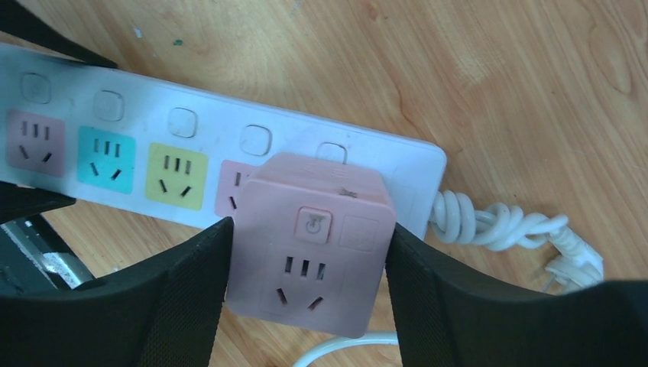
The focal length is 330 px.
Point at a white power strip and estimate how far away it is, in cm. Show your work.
Pixel: (102, 122)
Edges: (194, 225), (224, 97)
Size in pixels = sqrt((224 - 194)^2 + (225 - 97)^2) = 131 px
Actual size ≈ 7.5 cm
Distance = focal length * actual size / size in pixels = 330 * 7.5 / 131 = 18.9 cm
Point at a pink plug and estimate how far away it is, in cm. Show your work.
Pixel: (315, 214)
Edges: (235, 228), (385, 258)
Size in pixels = sqrt((385 - 235)^2 + (258 - 228)^2) = 153 px
Actual size ≈ 5.7 cm
Distance = focal length * actual size / size in pixels = 330 * 5.7 / 153 = 12.3 cm
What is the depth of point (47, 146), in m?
0.18
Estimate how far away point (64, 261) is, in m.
0.24
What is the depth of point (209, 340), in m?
0.12
